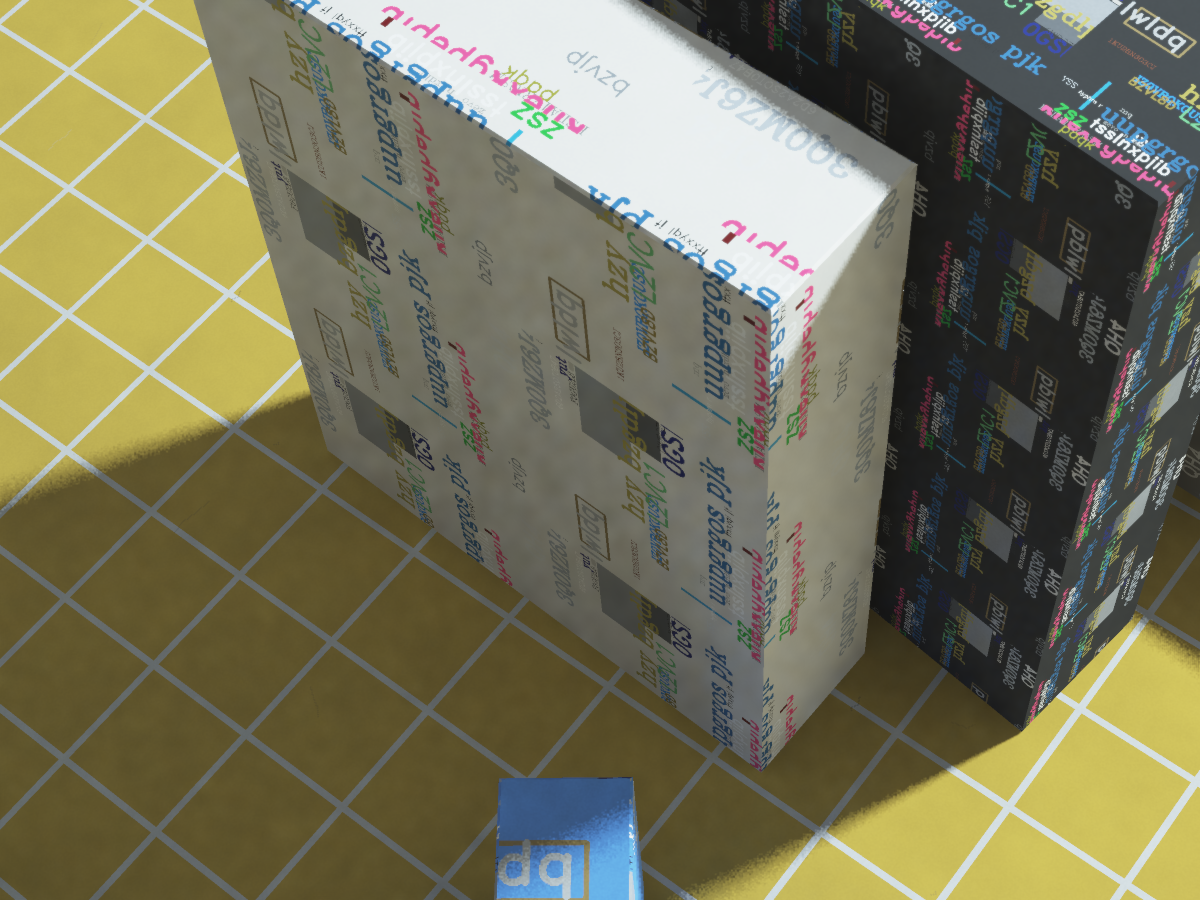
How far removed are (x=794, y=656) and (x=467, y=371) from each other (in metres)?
0.13

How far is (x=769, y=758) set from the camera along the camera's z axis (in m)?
0.71

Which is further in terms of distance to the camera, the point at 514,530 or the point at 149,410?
the point at 149,410

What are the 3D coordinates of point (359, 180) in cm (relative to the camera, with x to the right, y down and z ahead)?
(-6.5, -7.3, 60.3)

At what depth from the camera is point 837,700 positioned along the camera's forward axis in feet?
2.39

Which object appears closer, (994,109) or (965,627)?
(994,109)

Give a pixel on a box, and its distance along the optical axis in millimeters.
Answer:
[592, 319], 564 millimeters

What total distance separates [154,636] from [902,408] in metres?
0.28

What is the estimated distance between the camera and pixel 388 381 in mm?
698

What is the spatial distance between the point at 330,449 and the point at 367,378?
0.274ft

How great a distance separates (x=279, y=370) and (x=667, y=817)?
0.23 metres

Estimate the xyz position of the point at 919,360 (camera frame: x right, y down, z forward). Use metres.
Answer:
(0.088, -0.025, 0.609)

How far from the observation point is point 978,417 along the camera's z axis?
605 mm

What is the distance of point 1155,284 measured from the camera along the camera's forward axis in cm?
52.0

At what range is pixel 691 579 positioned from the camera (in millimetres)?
641

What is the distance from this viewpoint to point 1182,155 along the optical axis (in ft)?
1.61

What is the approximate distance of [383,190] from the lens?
0.60 meters

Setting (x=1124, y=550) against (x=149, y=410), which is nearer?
(x=1124, y=550)
